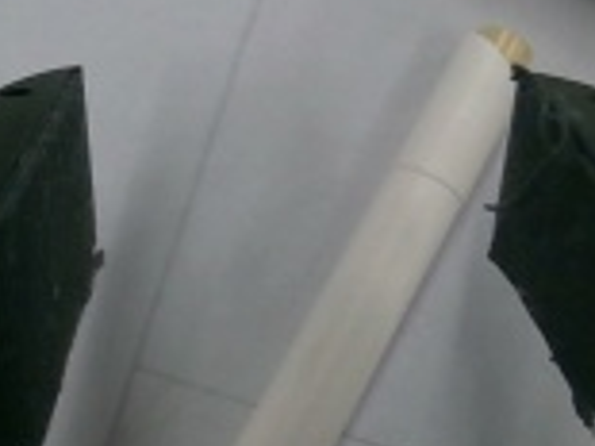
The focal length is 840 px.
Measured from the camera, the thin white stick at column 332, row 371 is 0.126m away.
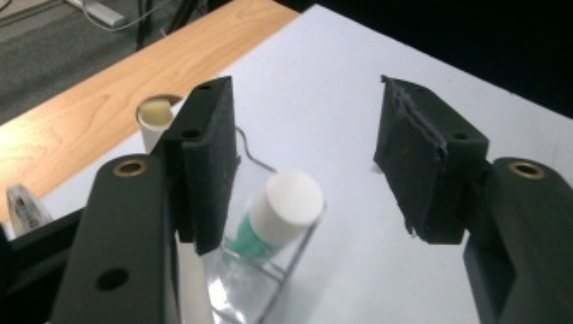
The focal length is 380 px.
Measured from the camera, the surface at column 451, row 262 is 0.260m away.
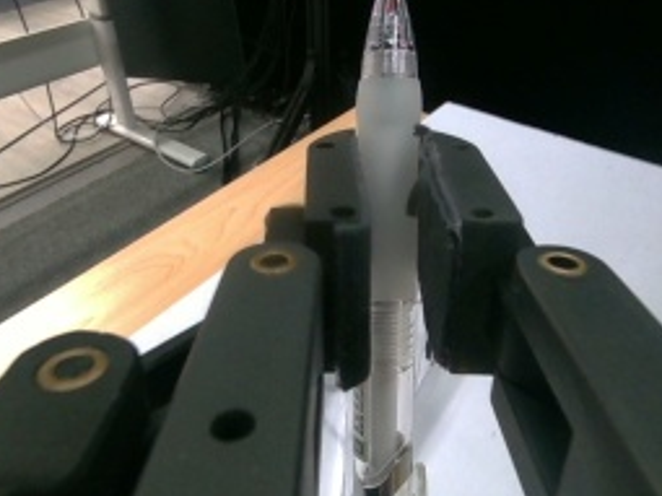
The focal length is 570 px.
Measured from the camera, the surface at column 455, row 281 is 0.085m away.
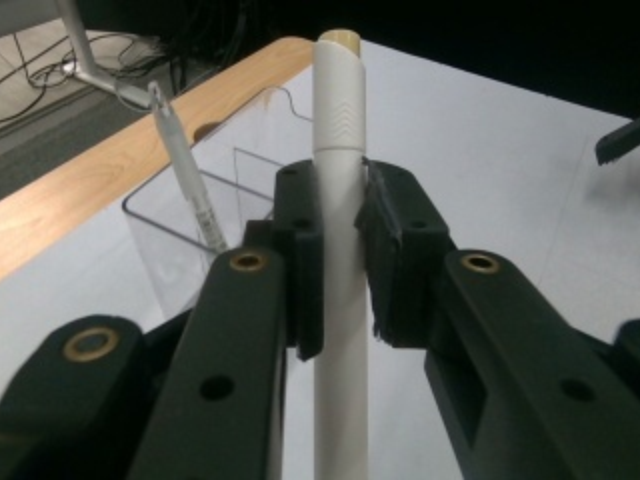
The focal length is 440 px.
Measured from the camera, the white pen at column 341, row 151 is 0.102m away.
